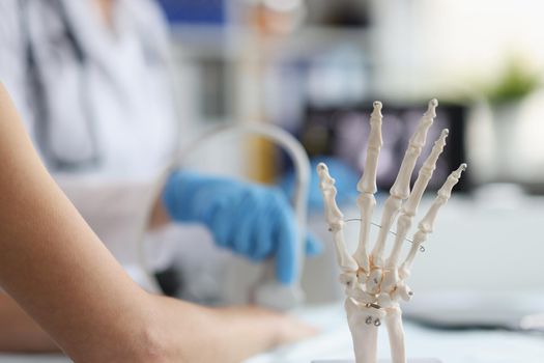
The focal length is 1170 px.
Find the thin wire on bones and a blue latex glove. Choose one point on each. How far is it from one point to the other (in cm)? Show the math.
Thin wire on bones: pixel (390, 231), depth ~ 94.6 cm
Blue latex glove: pixel (239, 217), depth ~ 129.5 cm
Gap in the image plane ~ 13.1 cm
Depth gap = 129.5 - 94.6 = 34.9 cm
Straight-line distance = sqrt(gap in the image plane**2 + depth gap**2) = sqrt(13.1**2 + 34.9**2) = 37.3 cm
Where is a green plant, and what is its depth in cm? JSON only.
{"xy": [513, 83], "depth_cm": 306.9}
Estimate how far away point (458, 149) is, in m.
2.775
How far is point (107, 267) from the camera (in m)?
0.976
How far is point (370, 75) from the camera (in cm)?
321.0
